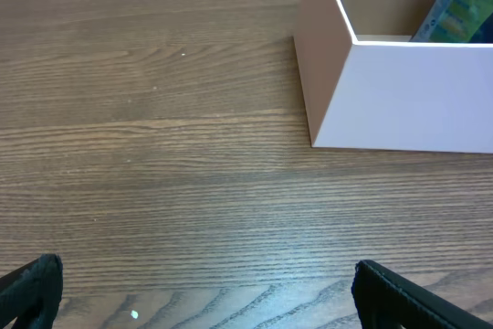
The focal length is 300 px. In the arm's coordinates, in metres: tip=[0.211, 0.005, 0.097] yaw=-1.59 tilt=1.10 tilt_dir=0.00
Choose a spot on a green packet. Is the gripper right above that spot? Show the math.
Green packet: at (463, 21)
Where the gripper would land: (212, 325)
Gap right in the picture ≈ 0.222 m
Gap up in the picture ≈ 0.230 m
Picture right, in the arm's axes = (cos(yaw), sin(yaw)) = (cos(-1.59), sin(-1.59)) = (-0.019, -1.000)
Picture up, in the arm's axes = (-sin(yaw), cos(yaw)) = (1.000, -0.019)
Move = gap right × picture right + gap up × picture up = 0.222 × (-0.019, -1.000) + 0.230 × (1.000, -0.019) = (0.226, -0.226) m
Target = tip + move = (0.211, 0.005) + (0.226, -0.226) = (0.437, -0.221) m
Length of the move = √(0.226² + (-0.226)²) = 0.320 m
Lined up (within 0.02 m)? 0.320 ≥ 0.02, so no
